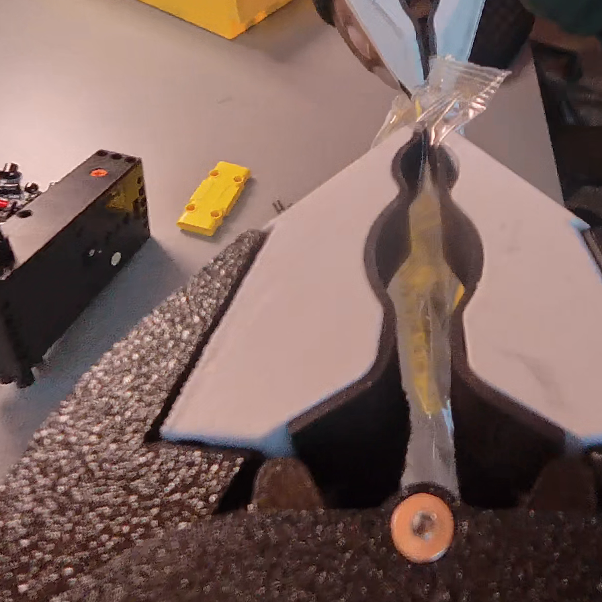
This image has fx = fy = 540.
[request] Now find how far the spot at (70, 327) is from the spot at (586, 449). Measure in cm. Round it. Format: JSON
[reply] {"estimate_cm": 31}
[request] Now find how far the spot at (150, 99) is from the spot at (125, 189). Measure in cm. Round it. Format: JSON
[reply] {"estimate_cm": 15}
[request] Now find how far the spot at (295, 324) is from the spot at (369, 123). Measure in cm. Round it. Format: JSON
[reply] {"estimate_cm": 37}
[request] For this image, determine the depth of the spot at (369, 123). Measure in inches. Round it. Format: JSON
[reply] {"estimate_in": 16}
